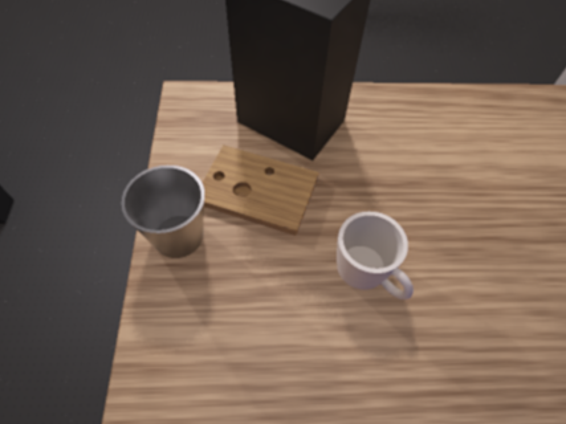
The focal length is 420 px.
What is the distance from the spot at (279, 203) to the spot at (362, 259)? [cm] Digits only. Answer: 12.7
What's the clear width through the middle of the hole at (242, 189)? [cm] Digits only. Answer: 2.5
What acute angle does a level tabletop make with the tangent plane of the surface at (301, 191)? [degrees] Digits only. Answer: 1
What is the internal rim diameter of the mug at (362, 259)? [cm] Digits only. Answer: 6.6
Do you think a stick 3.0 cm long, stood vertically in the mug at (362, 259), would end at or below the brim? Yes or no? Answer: yes
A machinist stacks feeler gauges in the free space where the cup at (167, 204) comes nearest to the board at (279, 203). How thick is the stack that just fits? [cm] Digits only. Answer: 1.8
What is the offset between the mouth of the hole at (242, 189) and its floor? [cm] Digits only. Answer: 1.1
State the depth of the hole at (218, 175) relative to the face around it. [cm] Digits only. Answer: 1.2
